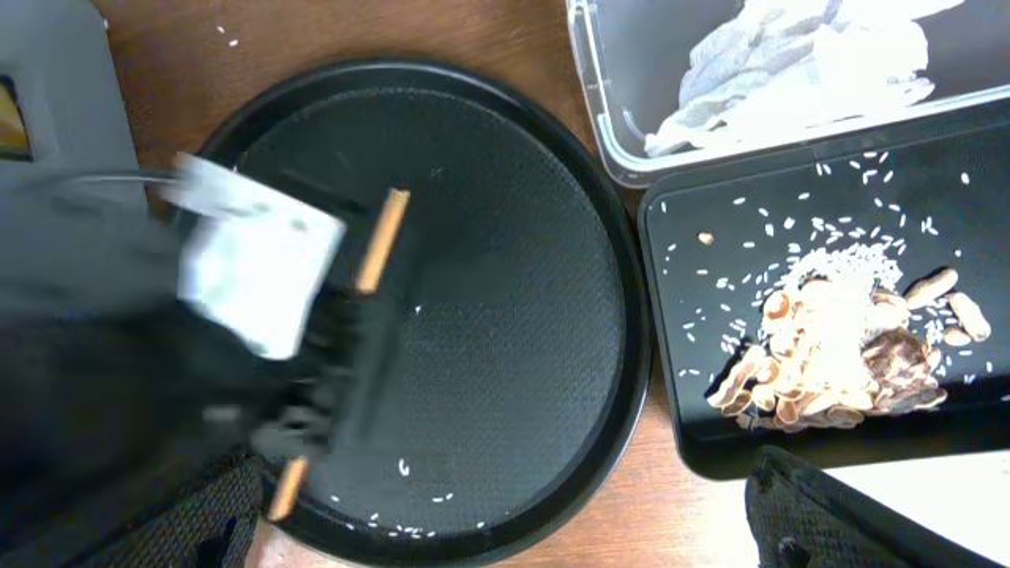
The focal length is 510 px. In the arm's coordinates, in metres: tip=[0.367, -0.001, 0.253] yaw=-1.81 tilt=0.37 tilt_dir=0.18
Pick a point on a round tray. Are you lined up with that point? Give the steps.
Round tray: at (513, 396)
Going straight down, the gripper lands at: (562, 298)
Error right in the image: about -0.032 m
Error up in the image: about -0.071 m
Image right, in the arm's axes = (cos(yaw), sin(yaw)) = (cos(-1.81), sin(-1.81)) = (-0.237, -0.972)
Image up, in the arm's axes = (-sin(yaw), cos(yaw)) = (0.972, -0.237)
Move = error right * image right + error up * image up = -0.032 * (-0.237, -0.972) + (-0.071) * (0.972, -0.237) = (-0.061, 0.048) m
Target = tip + move = (0.367, -0.001) + (-0.061, 0.048) = (0.306, 0.047) m
Distance to move = sqrt((-0.061)^2 + 0.048^2) = 0.078 m
Lined up (within 0.02 m)? 0.078 >= 0.02, so no
